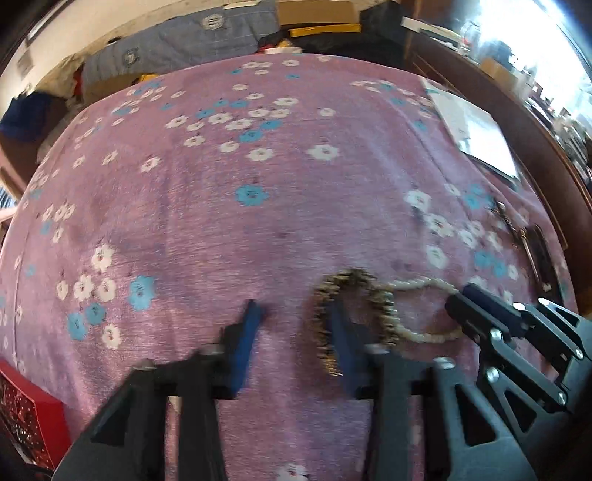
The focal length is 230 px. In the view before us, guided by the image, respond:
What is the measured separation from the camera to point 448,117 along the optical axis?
228 millimetres

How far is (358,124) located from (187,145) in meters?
0.176

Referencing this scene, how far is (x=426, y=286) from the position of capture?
0.135m

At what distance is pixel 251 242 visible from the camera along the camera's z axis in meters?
0.144

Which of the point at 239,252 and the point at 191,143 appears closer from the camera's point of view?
the point at 239,252

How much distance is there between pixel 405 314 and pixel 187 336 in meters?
0.133

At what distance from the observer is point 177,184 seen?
16.5 cm

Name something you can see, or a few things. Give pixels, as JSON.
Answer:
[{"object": "leopard bracelet", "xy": [384, 314]}, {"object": "bead bracelet", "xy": [424, 282]}]

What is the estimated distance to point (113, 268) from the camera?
130 mm

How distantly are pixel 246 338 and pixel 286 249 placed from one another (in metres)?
0.067

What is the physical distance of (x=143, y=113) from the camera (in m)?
0.227

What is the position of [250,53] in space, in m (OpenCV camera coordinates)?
(-0.233, -1.019, 0.861)

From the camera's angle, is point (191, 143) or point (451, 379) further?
point (191, 143)

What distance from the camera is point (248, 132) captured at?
0.195m

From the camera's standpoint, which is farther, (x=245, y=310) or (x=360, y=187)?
(x=360, y=187)

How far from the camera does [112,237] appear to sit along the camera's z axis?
0.141 meters

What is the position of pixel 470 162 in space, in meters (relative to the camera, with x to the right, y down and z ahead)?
(0.214, -0.103, 0.201)

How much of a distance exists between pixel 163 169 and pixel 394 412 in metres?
0.226
